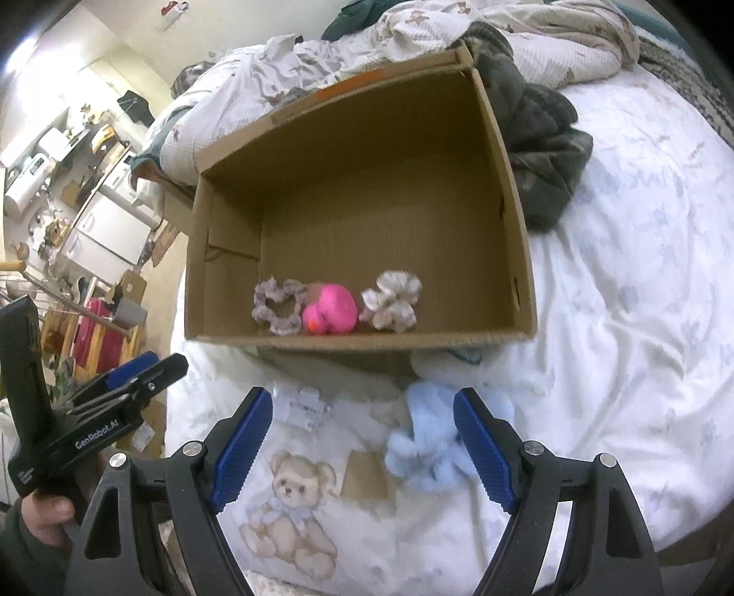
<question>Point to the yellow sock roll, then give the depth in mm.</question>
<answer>The camera can't see the yellow sock roll from here.</answer>
<question>Going by depth from the camera, is the pink rubber duck the nearer one relative to the point at x=447, y=460?</question>
<answer>No</answer>
<question>What's the range from the camera to the cardboard scrap (mm)? Use a full sentence.</question>
<answer>The cardboard scrap appears at a camera distance of 200 mm.</answer>
<question>distance between the camouflage garment at x=541, y=132 and the point at x=209, y=140 (mm)? Use a full sentence.</question>
<answer>The distance of the camouflage garment at x=541, y=132 from the point at x=209, y=140 is about 542 mm.</answer>
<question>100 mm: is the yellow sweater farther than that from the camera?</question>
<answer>I don't see any yellow sweater in this image.</answer>
<question>Looking at this photo, what's the depth of the point at x=263, y=333 (mm)? Use a full sentence.</question>
<answer>The z-distance from the camera to the point at x=263, y=333 is 309 mm.</answer>
<question>Locate a small plastic packet and estimate the distance from the camera (mm).</question>
<answer>x=303, y=408, 242 mm</answer>
